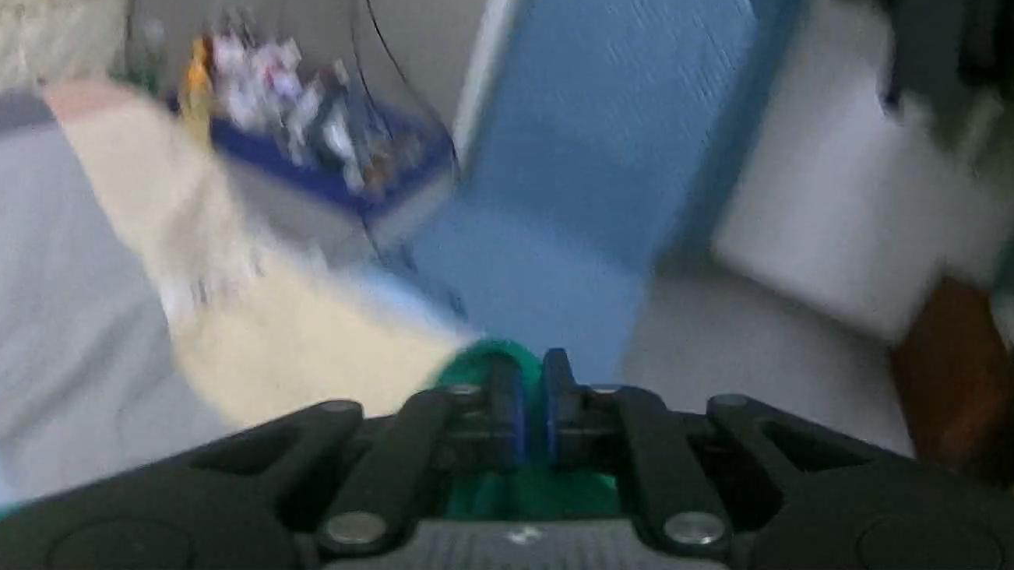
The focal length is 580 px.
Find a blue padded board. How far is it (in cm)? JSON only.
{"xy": [628, 52], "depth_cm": 96.4}
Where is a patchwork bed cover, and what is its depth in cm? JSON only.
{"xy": [96, 316], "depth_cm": 31.5}
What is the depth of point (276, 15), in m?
1.047
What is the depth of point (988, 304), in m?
1.417
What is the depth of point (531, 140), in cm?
105.9
